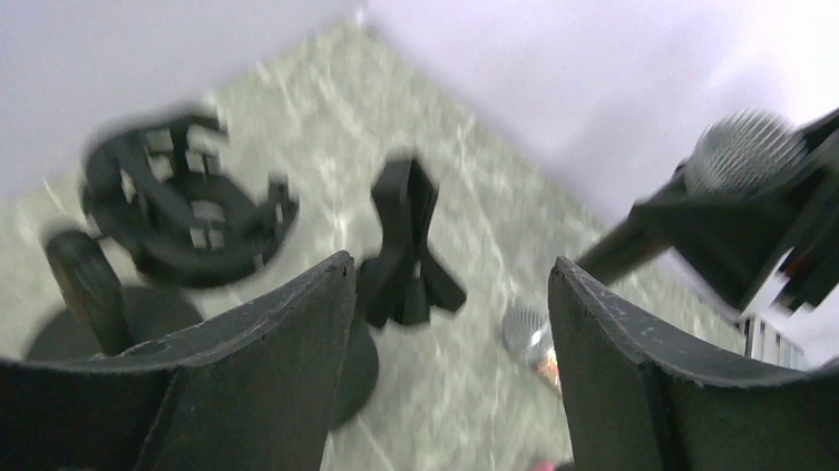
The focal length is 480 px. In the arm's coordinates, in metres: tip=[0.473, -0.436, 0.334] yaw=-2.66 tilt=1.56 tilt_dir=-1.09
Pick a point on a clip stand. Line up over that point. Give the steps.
Clip stand: at (405, 282)
Going straight down, the gripper lands at: (301, 452)
Gap right in the image ≈ 0.004 m
Gap up in the image ≈ 0.026 m
Image right, in the arm's axes = (cos(yaw), sin(yaw)) = (cos(-2.66), sin(-2.66)) = (-0.886, -0.463)
Image up, in the arm's axes = (-sin(yaw), cos(yaw)) = (0.463, -0.886)
Move = gap right × image right + gap up × image up = 0.004 × (-0.886, -0.463) + 0.026 × (0.463, -0.886) = (0.008, -0.025) m
New position = tip + move = (0.473, -0.436) + (0.008, -0.025) = (0.481, -0.461) m
Length of the move = √(0.008² + (-0.025)²) = 0.026 m
Lined up to begin with (within 0.02 m)? 0.026 ≥ 0.02, so no
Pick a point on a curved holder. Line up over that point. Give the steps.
Curved holder: at (192, 251)
Going straight down, the gripper lands at: (301, 452)
Gap right in the image ≈ -0.090 m
Gap up in the image ≈ 0.047 m
Image right, in the arm's axes = (cos(yaw), sin(yaw)) = (cos(-2.66), sin(-2.66)) = (-0.886, -0.463)
Image up, in the arm's axes = (-sin(yaw), cos(yaw)) = (0.463, -0.886)
Move = gap right × image right + gap up × image up = -0.090 × (-0.886, -0.463) + 0.047 × (0.463, -0.886) = (0.102, 0.000) m
New position = tip + move = (0.473, -0.436) + (0.102, 0.000) = (0.575, -0.436) m
Length of the move = √(0.102² + 0.000²) = 0.102 m
Lined up to begin with (within 0.02 m)? 0.102 ≥ 0.02, so no
